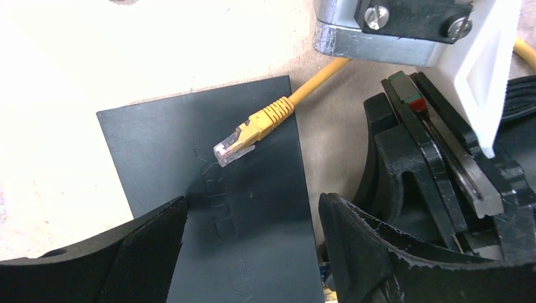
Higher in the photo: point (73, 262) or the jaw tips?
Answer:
the jaw tips
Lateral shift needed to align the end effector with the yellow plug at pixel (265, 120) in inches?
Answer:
right: 0.2 inches
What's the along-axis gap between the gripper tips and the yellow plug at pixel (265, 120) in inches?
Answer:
0.7 inches
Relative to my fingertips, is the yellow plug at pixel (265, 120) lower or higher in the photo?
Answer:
higher
